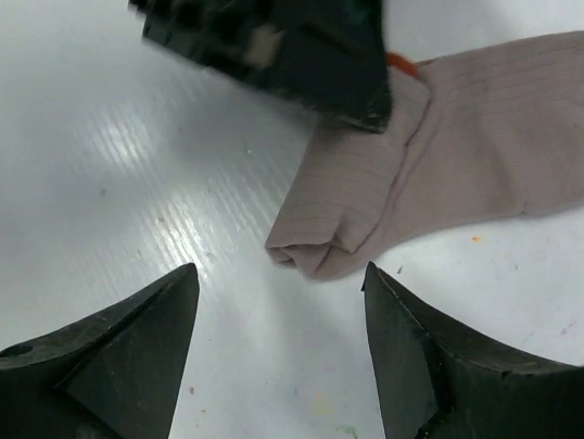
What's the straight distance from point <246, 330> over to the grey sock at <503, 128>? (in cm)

15.6 centimeters

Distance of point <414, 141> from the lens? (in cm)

20.5 centimeters

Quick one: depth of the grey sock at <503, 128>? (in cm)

20.1 centimeters

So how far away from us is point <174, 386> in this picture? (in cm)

12.2 centimeters

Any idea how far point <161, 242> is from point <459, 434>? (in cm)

17.8 centimeters

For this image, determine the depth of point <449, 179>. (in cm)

20.3 centimeters

